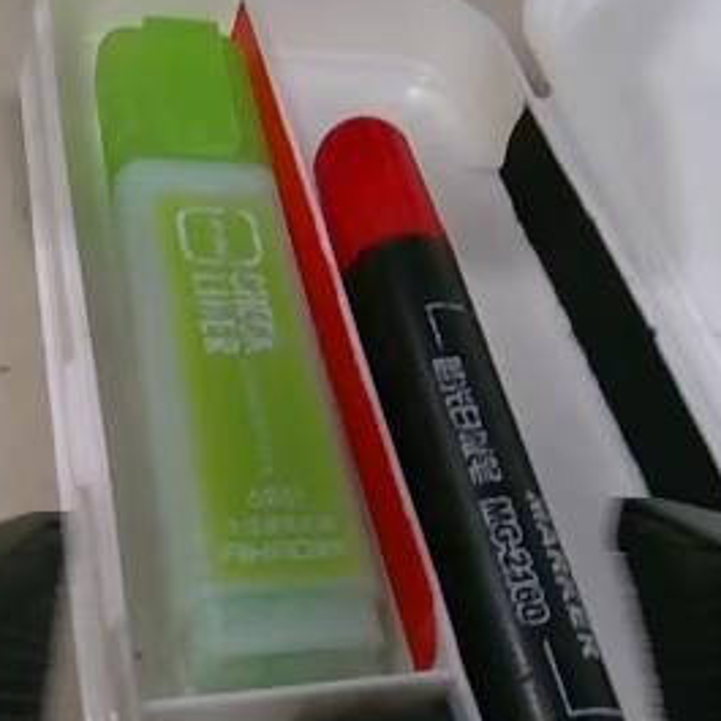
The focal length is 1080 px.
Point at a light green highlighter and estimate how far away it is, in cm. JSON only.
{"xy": [267, 564], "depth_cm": 12.8}
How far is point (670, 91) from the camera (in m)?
0.182
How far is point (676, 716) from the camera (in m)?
0.097
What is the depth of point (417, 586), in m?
0.133
